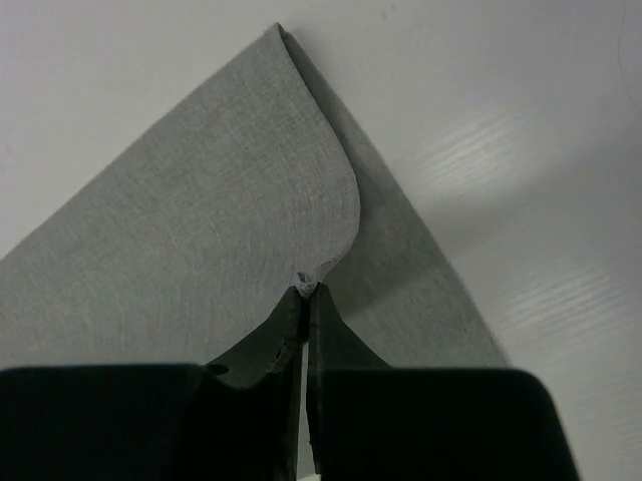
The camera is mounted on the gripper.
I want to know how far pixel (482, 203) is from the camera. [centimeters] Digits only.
22.9
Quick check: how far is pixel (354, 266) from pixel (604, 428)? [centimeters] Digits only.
16.6
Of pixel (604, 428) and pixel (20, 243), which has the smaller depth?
pixel (604, 428)
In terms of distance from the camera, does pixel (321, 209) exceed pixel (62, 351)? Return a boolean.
false
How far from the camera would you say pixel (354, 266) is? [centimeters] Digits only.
24.2
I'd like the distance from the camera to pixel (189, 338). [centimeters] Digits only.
26.7
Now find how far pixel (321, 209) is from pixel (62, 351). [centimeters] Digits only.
22.7
